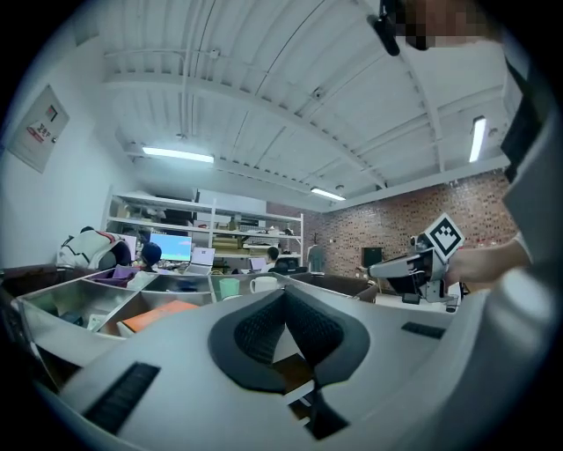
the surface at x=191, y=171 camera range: 2.47 metres.
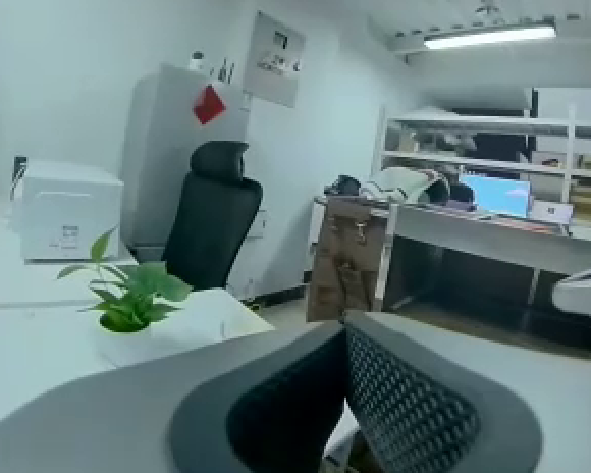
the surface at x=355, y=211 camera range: 0.85 metres.
